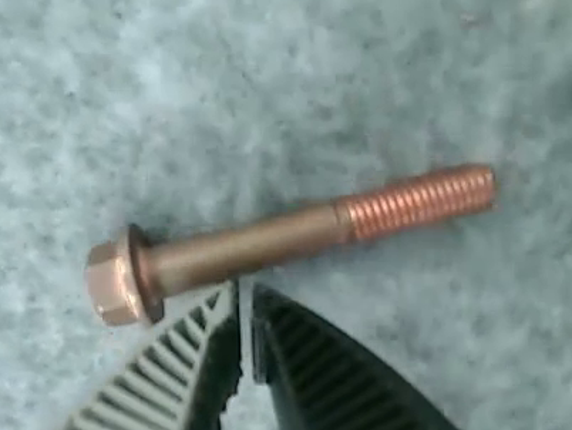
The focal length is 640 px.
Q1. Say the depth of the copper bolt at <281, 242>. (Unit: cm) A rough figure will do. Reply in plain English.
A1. From where the picture was taken, the copper bolt at <281, 242> is about 12 cm away.

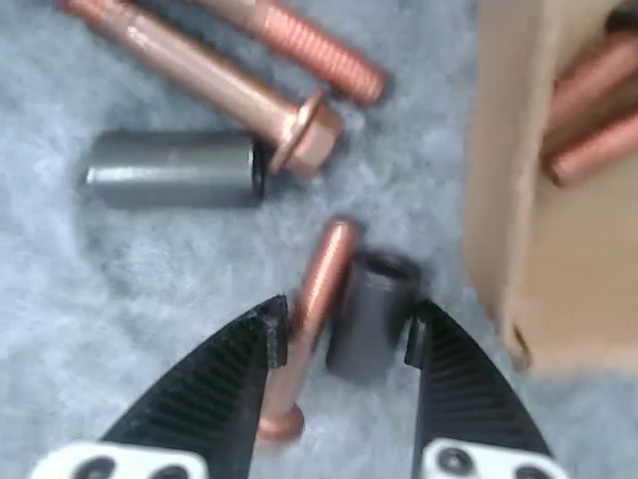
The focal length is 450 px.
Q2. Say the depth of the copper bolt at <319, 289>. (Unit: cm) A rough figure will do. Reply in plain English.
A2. From where the picture was taken, the copper bolt at <319, 289> is about 12 cm away.

